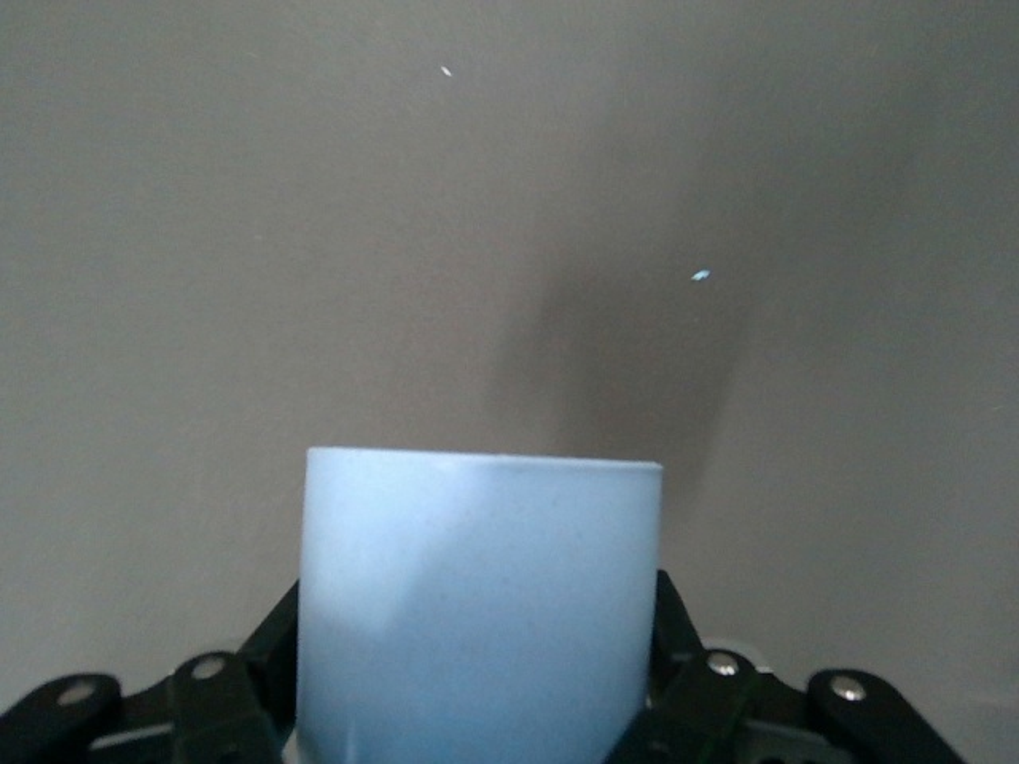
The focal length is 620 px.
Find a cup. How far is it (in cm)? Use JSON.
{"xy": [480, 584], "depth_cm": 9.9}
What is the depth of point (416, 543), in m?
0.101
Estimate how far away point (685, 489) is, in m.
0.299
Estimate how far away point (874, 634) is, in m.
0.308
